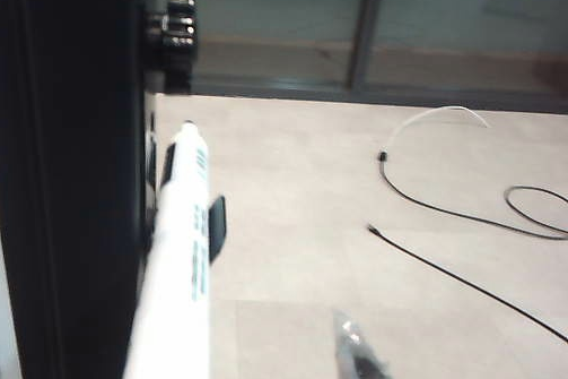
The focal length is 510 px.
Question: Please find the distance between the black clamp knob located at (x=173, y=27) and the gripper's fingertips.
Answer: 6.1 centimeters

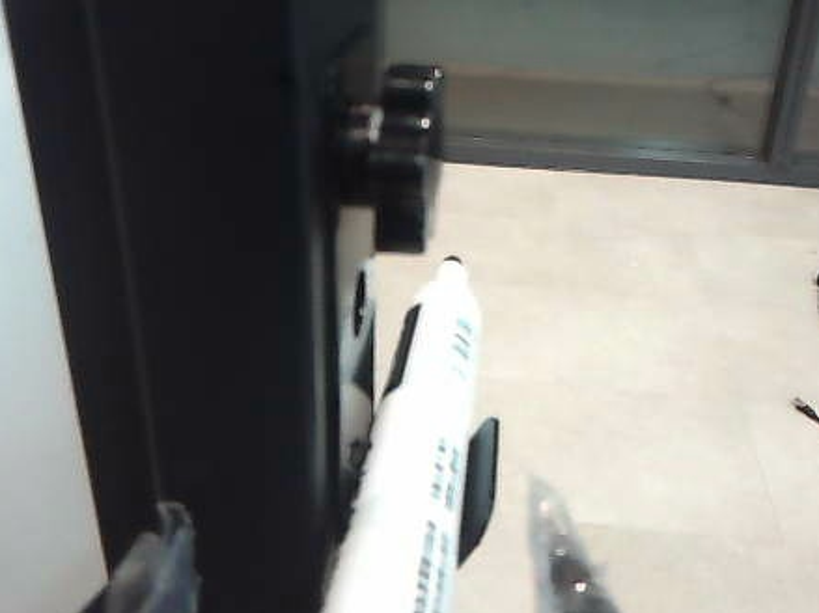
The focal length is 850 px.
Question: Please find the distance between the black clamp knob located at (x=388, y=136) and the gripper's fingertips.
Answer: 4.5 centimeters

